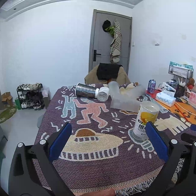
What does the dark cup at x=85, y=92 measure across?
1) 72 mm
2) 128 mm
1

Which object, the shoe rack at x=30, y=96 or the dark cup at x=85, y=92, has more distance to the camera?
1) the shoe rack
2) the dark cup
1

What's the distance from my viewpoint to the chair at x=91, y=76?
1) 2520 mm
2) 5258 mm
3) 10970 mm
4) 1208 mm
4

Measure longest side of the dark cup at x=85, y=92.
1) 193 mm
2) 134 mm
2

